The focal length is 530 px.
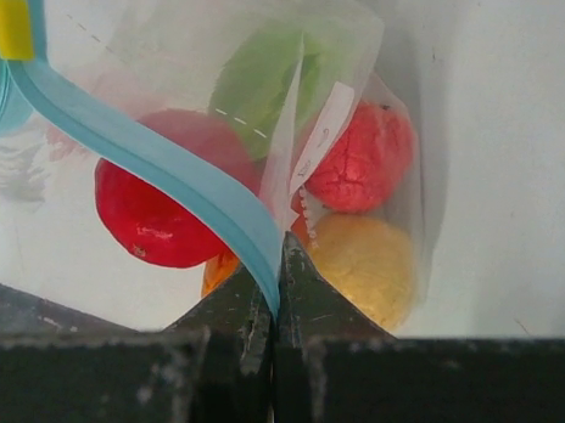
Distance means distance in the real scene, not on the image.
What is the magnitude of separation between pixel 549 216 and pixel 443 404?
30.5 centimetres

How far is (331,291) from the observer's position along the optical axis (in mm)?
99

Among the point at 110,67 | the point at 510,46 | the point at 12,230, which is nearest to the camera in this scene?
the point at 510,46

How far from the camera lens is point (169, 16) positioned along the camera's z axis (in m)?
0.372

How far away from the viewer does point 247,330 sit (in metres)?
0.081

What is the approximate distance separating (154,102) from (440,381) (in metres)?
0.368

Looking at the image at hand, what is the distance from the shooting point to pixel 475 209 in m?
0.316

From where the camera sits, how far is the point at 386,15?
0.321 metres

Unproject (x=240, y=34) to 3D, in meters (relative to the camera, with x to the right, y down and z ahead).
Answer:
(-0.029, -0.121, 0.352)

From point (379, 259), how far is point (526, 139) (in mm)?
111

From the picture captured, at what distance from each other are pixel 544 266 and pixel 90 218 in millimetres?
327

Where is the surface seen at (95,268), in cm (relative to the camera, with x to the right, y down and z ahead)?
(-15.0, 4.5, 42.2)

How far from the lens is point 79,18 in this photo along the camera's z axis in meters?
0.399

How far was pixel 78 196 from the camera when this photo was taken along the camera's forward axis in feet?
1.378

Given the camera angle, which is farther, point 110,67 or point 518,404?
point 110,67

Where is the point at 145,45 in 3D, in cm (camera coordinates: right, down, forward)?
(-10.2, -12.4, 38.2)

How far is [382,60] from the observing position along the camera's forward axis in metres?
0.325

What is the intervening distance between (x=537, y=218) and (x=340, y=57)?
0.495 ft

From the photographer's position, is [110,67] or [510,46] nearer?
[510,46]

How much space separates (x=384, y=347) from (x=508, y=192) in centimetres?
30.2

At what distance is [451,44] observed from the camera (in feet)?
1.016

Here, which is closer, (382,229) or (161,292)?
(382,229)

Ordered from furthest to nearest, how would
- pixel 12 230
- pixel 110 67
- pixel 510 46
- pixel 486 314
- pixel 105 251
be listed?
pixel 12 230 → pixel 105 251 → pixel 110 67 → pixel 486 314 → pixel 510 46
